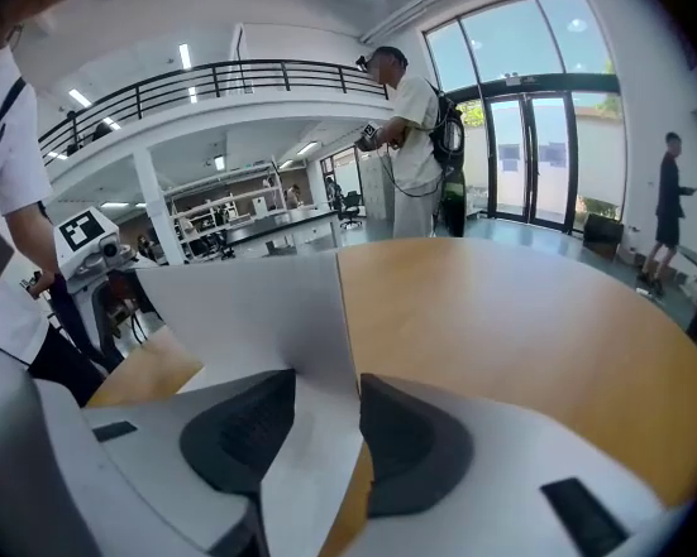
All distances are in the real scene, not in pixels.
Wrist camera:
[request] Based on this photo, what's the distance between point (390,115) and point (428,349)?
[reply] 16.7 ft
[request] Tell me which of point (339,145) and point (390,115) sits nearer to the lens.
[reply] point (390,115)
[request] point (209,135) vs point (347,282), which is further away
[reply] point (209,135)
